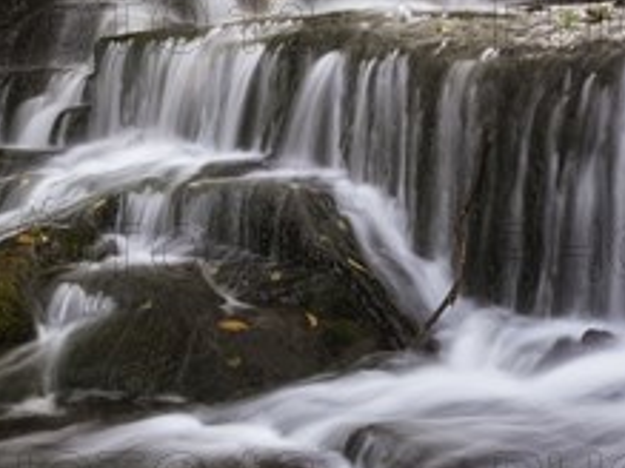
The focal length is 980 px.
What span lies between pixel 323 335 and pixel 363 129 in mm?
2445

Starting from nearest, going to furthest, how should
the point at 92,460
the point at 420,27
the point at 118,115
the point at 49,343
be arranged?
1. the point at 92,460
2. the point at 49,343
3. the point at 420,27
4. the point at 118,115

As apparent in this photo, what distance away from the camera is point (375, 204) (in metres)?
7.23

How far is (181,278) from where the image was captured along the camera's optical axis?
5.83 metres

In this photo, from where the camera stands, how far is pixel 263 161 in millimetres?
8231

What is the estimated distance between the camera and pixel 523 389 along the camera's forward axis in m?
5.34

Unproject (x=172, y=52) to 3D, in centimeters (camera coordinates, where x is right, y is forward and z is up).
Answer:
(-141, 965, 182)

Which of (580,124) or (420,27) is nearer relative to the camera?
(580,124)

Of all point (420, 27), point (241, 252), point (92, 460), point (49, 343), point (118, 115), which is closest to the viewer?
point (92, 460)

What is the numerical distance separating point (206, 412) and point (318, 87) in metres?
3.92

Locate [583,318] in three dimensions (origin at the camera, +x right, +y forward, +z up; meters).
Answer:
(1.58, 6.14, -0.47)

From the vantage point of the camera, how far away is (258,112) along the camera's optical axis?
28.5ft

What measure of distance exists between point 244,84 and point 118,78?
185 cm

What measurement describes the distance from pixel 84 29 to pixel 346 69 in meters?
5.71

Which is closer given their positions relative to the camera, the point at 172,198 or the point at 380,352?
the point at 380,352

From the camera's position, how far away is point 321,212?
6.53 m

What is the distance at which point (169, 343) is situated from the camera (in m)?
5.34

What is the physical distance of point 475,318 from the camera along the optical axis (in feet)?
20.5

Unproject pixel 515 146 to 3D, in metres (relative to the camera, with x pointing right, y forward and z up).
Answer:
(1.31, 6.61, 0.59)

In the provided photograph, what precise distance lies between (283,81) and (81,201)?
2.28m

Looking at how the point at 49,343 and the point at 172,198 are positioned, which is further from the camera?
the point at 172,198

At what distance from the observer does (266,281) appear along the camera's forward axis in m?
5.94

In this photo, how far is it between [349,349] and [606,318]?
1584 mm
